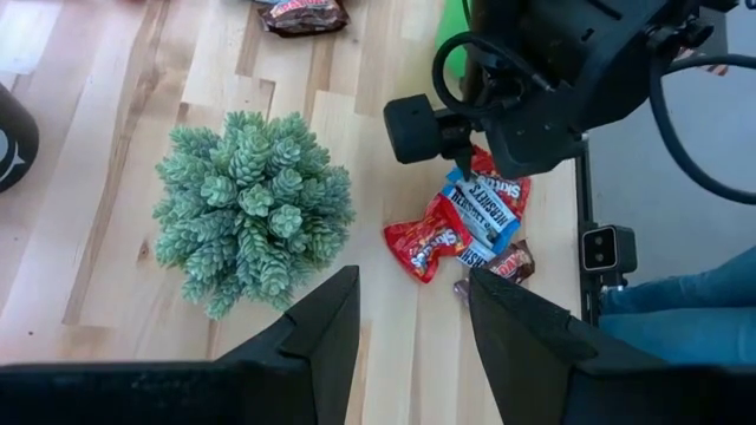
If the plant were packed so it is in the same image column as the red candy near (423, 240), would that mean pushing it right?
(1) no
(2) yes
(2)
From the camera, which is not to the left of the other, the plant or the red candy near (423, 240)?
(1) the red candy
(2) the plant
(1)
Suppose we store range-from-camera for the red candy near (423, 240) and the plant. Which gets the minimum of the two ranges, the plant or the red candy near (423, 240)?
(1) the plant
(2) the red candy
(1)
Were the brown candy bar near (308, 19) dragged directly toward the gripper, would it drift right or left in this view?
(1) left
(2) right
(2)
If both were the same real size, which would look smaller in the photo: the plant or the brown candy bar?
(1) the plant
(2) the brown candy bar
(2)
